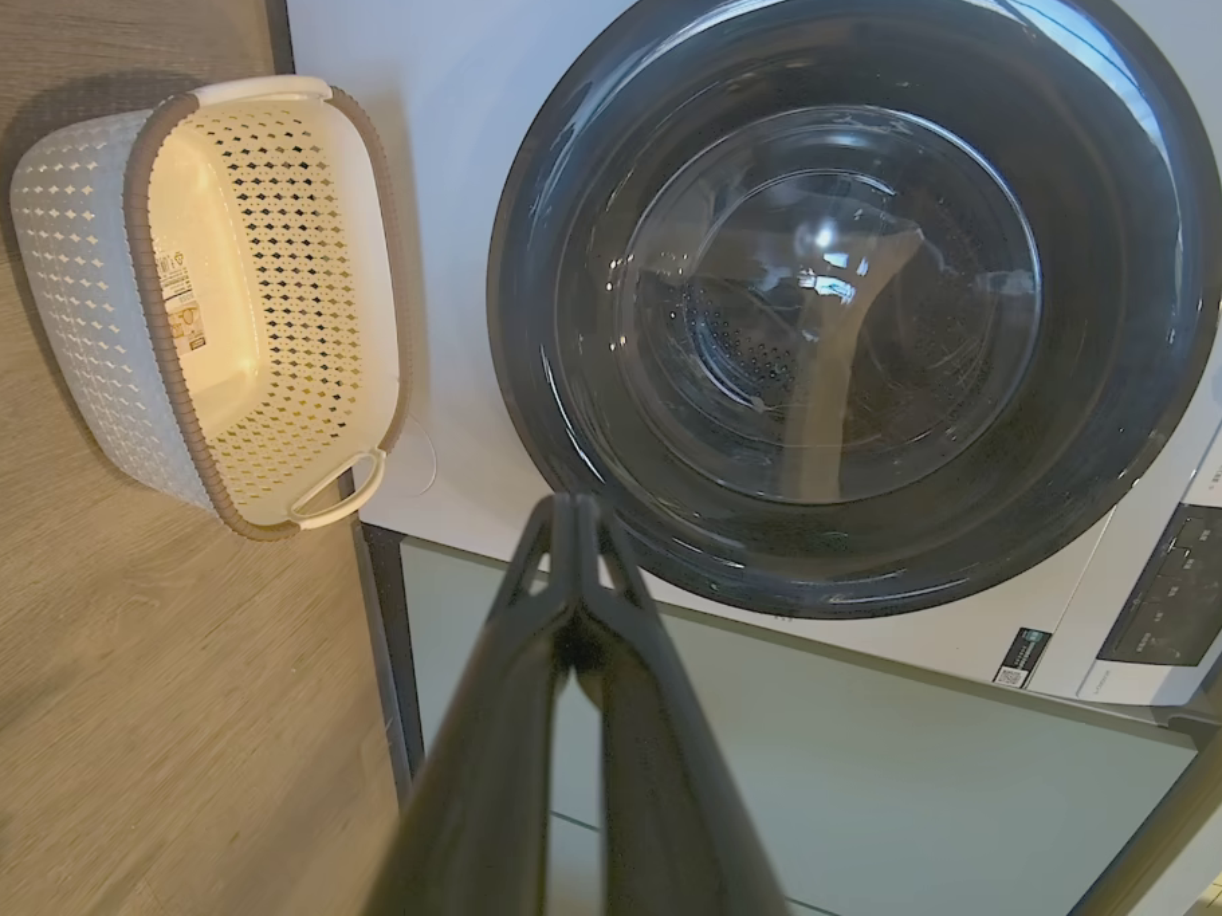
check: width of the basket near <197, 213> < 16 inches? Yes.
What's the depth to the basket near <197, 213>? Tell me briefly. 21.8 inches.
